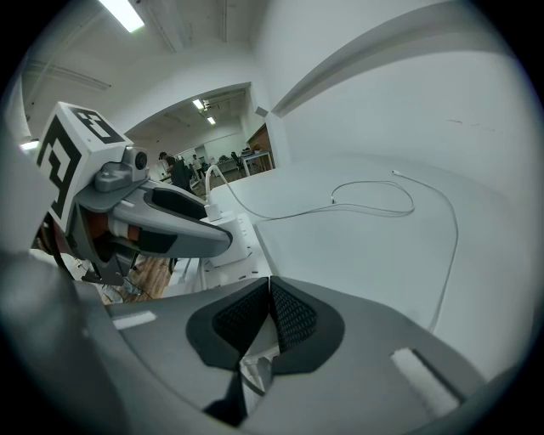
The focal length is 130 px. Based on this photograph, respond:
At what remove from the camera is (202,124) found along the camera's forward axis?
4.34 meters

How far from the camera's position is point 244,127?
4.65 meters

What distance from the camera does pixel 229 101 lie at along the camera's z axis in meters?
3.78

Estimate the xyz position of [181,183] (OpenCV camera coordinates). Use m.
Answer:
(-1.660, -0.565, 2.005)

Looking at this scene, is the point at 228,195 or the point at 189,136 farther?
the point at 189,136

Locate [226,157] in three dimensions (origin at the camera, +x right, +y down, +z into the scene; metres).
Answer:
(-2.028, -2.547, 5.194)

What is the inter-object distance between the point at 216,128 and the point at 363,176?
241.62 inches

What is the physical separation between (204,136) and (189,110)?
1258mm

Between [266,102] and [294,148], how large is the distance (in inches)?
41.75

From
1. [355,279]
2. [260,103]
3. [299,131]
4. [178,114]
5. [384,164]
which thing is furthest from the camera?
[178,114]

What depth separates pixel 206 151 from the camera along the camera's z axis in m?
4.85

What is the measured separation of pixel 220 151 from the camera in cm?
500.2

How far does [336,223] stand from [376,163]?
1.686ft

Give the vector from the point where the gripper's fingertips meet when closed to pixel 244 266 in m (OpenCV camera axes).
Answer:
(-0.026, 0.009, 0.036)

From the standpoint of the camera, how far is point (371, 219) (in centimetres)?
18.7

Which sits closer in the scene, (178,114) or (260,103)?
(260,103)

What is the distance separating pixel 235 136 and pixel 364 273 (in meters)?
6.12

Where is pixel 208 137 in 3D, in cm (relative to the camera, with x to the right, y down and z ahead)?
(-273.0, -334.2, 463.7)

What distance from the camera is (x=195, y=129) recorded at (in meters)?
4.35

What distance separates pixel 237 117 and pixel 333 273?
20.705ft

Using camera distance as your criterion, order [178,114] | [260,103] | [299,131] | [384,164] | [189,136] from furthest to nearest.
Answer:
[189,136] → [178,114] → [260,103] → [299,131] → [384,164]

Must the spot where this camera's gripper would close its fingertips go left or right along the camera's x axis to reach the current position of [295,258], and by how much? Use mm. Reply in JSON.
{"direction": "right", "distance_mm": 38}

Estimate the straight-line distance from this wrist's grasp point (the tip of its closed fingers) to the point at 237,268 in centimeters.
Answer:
5.2

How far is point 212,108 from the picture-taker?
3953 millimetres

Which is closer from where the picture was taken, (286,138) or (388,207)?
(388,207)

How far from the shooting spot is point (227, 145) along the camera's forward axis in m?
4.97
